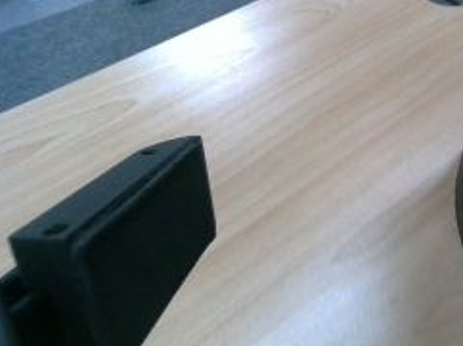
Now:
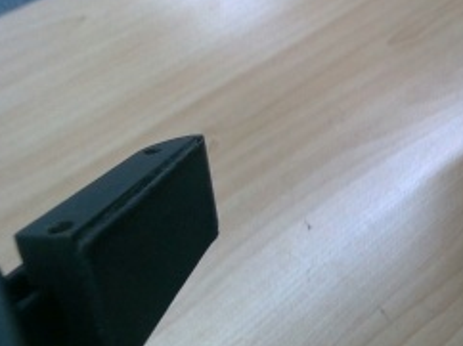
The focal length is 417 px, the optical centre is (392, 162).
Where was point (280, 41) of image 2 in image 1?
hidden
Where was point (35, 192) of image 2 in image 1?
out of view
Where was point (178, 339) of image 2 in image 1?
out of view
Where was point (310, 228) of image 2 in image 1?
out of view
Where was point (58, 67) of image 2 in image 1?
out of view
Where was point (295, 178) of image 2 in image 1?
out of view
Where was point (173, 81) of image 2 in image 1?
out of view
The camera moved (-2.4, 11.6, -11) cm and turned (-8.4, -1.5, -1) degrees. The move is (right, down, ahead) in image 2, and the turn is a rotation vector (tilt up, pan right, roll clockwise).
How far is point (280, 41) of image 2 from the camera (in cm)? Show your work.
Match in image 1: hidden, so can't triangulate
Depth by eye ≈ 33.3 cm
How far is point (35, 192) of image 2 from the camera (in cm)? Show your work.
Match in image 1: out of view, so can't triangulate
Depth by eye ≈ 26.9 cm
